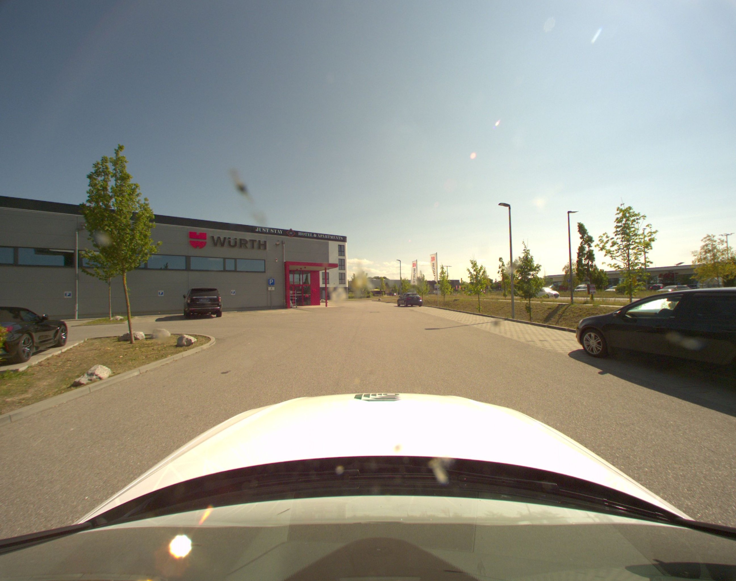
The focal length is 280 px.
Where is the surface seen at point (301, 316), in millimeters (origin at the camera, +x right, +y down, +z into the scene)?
(-4602, 1758, 17787)

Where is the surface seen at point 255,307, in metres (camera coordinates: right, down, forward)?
(-10.35, 1.58, 24.34)

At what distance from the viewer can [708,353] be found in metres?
4.10

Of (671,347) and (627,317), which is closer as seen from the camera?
(671,347)

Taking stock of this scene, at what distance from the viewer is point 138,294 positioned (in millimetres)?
19817

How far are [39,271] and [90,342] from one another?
1402 cm

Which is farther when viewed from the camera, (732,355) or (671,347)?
(671,347)

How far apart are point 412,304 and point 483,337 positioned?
19.6 metres

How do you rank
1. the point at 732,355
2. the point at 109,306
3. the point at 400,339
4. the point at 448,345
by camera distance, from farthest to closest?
1. the point at 109,306
2. the point at 400,339
3. the point at 448,345
4. the point at 732,355

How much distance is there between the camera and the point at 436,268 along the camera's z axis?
37664 millimetres

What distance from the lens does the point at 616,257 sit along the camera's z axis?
487 inches

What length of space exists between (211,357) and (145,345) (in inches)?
117

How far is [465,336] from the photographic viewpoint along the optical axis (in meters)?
8.79

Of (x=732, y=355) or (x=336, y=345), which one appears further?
(x=336, y=345)

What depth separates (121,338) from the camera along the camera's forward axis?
359 inches

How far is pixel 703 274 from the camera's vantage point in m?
31.5

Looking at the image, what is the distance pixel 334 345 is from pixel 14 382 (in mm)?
6148

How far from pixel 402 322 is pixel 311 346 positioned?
248 inches

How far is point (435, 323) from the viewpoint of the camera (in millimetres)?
12545

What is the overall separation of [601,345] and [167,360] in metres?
9.58

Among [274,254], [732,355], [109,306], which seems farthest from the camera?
[274,254]

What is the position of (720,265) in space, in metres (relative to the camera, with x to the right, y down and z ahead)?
(39.35, -2.63, 31.18)

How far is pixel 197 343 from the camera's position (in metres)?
8.34
